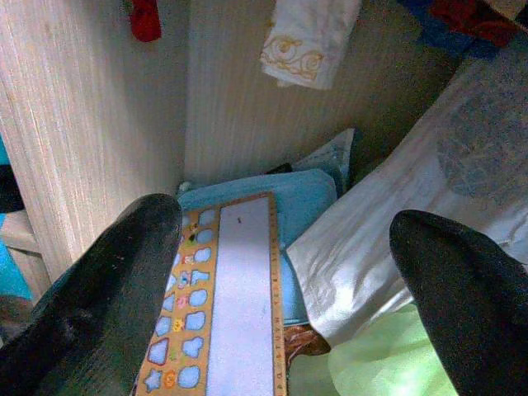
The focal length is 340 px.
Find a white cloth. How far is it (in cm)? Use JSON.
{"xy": [303, 51], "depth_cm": 32.2}
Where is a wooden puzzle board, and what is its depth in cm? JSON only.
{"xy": [217, 344], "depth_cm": 44.0}
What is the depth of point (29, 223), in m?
0.280
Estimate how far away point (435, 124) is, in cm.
39.8
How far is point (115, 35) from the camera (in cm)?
30.2
